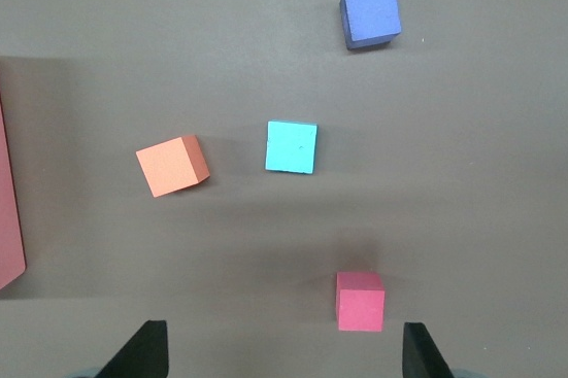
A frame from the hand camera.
The pink block seen at (361, 289) has a width of 62 mm.
The real-world width of the orange block seen at (172, 165) is close to 75 mm.
